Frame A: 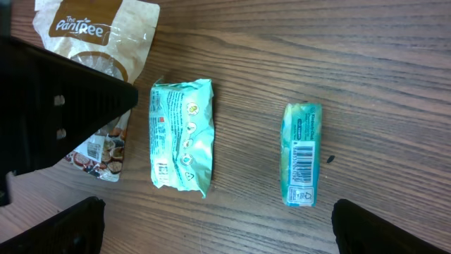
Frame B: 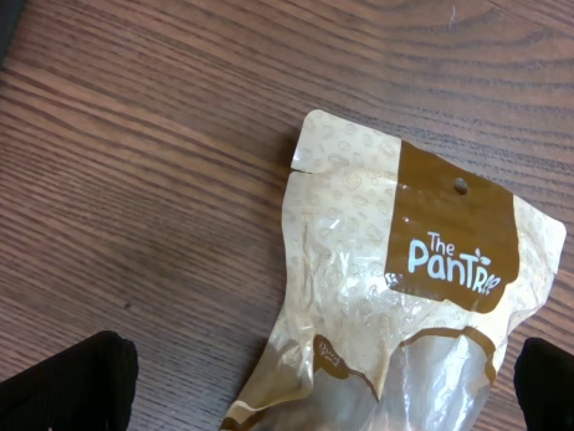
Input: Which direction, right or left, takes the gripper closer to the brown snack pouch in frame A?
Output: left
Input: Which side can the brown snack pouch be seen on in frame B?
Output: right
